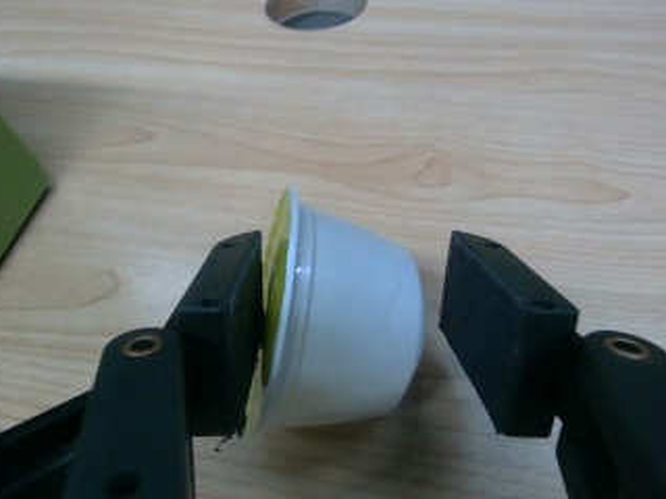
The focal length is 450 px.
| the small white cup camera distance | 7.6 centimetres. |
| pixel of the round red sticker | Not in the image. |
